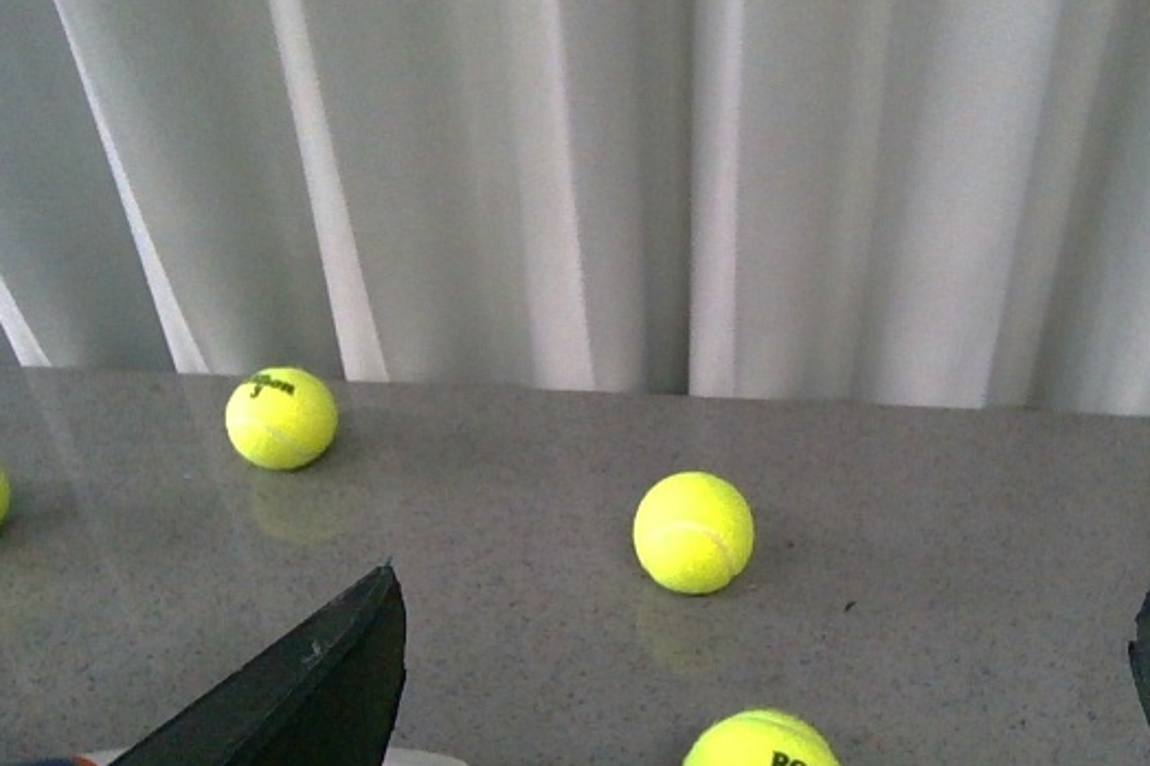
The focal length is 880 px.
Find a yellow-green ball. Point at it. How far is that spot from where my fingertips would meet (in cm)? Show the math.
Where the fingertips would meet: at (752, 597), depth: about 10.0 cm
Yellow-green ball: at (279, 413), depth: about 56.0 cm
Ahead = object depth - fingertip depth = 56.0 - 10.0 = 46.0 cm
Right of the fingertips: about -26.8 cm
Down from the fingertips: about -1.5 cm
Distance = sqrt(ahead^2 + right^2 + down^2) = sqrt(46.0^2 + (-26.8)^2 + (-1.5)^2) = 53.3 cm
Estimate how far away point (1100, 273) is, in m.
0.655
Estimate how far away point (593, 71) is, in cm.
56.2
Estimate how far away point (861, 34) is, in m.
0.559
